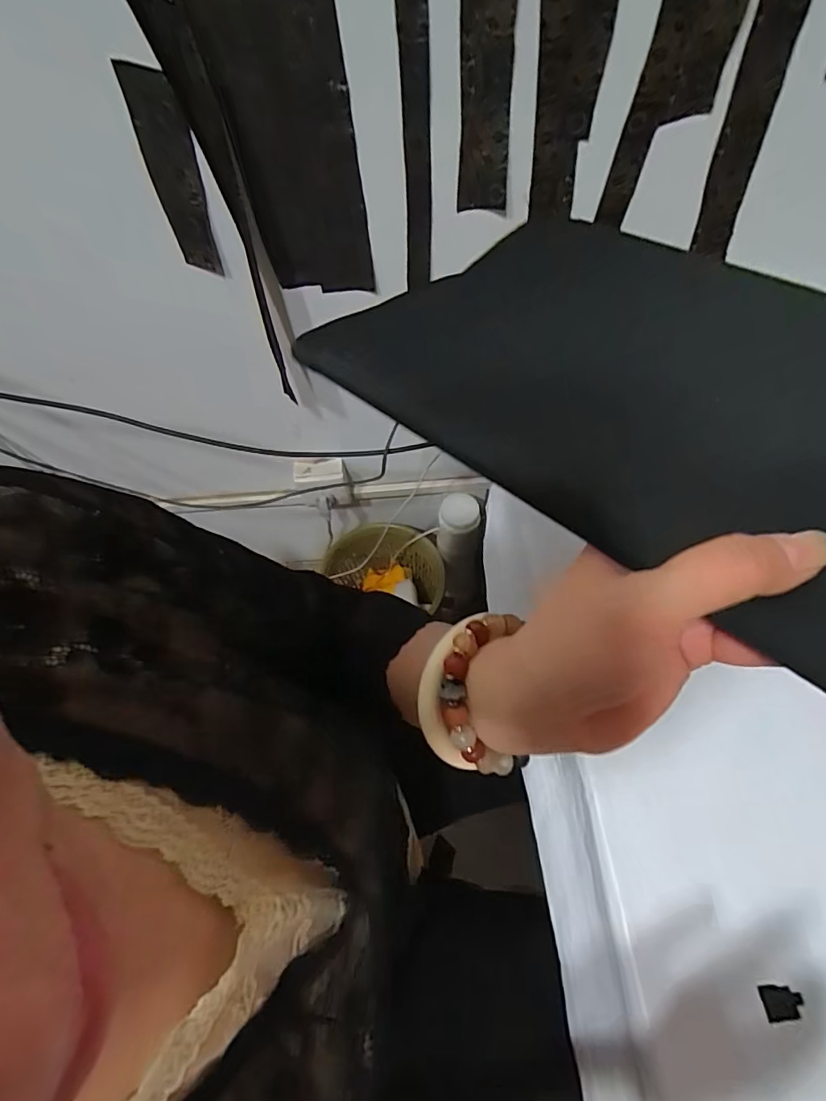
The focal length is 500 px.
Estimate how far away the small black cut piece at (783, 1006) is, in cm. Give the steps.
Endpoints: (759, 999), (804, 999)
Physical span ≈ 3.2 cm
Apparent span = 804 - 759 = 45 px
Distance from the camera = focal length * physical span / apparent span = 500 * 3.2 / 45 = 35.6 cm
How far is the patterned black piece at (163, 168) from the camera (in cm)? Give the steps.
Endpoints: (140, 65), (208, 272)
Physical span ≈ 21.3 cm
Apparent span = sqrt((208 - 140)^2 + (272 - 65)^2) = 218 px
Distance from the camera = focal length * physical span / apparent span = 500 * 21.3 / 218 = 48.9 cm
